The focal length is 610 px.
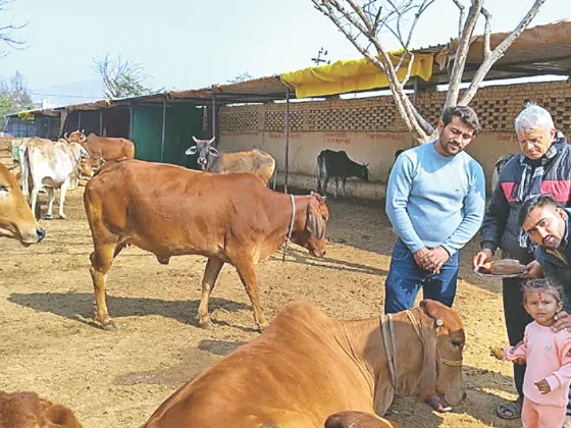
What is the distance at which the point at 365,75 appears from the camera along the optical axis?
36.2 feet

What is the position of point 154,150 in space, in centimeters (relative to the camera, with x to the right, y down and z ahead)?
(-515, -252, 2441)

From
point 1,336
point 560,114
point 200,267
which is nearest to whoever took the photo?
point 1,336

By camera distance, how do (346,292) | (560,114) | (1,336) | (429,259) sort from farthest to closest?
(560,114) → (346,292) → (1,336) → (429,259)

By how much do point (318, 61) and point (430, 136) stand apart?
9759 mm

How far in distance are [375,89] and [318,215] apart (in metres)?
5.82

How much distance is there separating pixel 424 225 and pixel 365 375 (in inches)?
49.1

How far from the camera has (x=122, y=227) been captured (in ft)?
19.8

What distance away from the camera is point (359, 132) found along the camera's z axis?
16362mm

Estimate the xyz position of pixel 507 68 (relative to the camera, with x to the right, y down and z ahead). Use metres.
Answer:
(4.04, -2.65, 10.77)

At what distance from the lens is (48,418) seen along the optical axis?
1.56 m

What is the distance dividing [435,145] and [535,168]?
2.10 ft

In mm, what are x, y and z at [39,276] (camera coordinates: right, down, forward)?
(-3133, 801, 8002)

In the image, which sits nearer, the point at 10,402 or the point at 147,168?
the point at 10,402

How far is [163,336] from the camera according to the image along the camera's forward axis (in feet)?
18.8

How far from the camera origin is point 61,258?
9060mm

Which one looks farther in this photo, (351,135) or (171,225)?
(351,135)

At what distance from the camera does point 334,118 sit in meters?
17.3

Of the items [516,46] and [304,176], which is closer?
[516,46]

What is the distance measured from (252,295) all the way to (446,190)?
2569mm

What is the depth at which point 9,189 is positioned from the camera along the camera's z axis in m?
4.38

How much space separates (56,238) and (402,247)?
8054 mm

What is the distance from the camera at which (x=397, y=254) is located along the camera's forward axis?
4.00 metres
